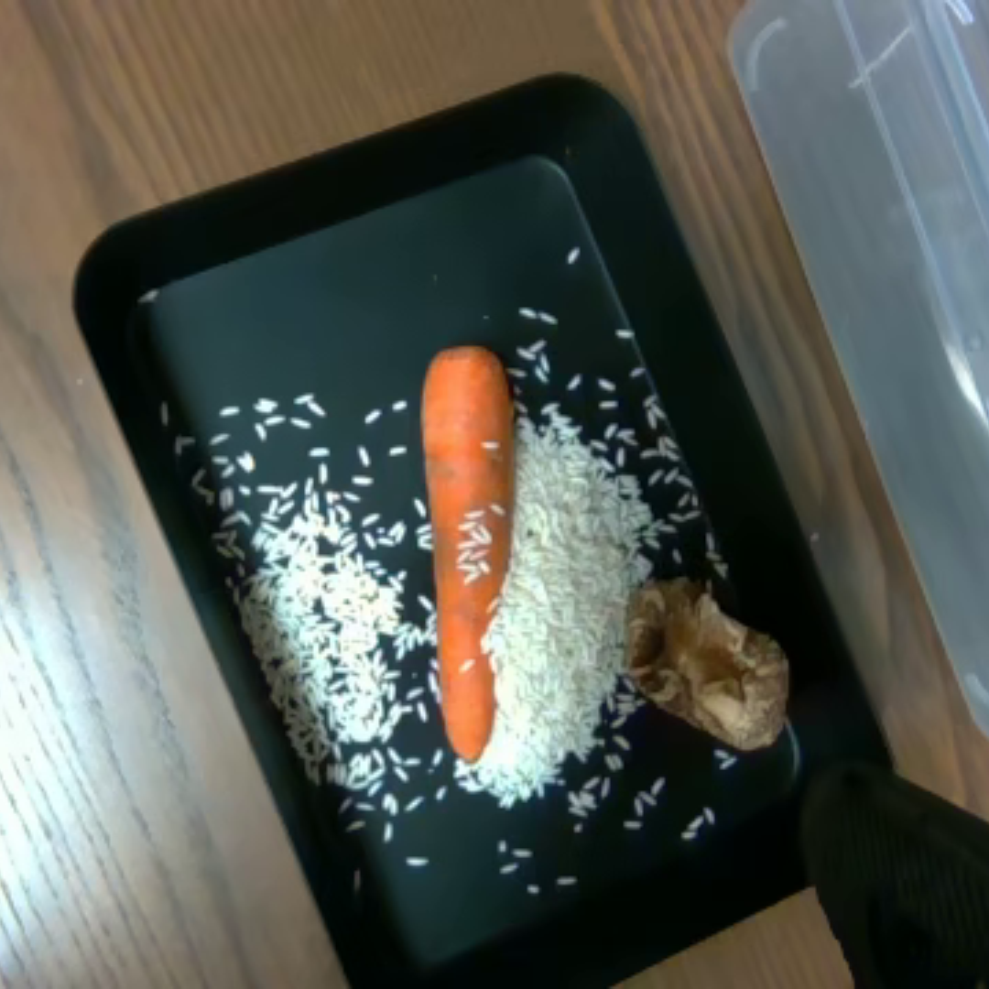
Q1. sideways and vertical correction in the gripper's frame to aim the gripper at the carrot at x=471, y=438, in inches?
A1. right by 1.1 inches, down by 1.5 inches

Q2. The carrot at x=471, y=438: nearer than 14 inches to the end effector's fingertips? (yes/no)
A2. yes

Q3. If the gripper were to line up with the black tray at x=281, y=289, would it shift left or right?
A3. left

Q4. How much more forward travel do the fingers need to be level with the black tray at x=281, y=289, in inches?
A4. roughly 9.3 inches

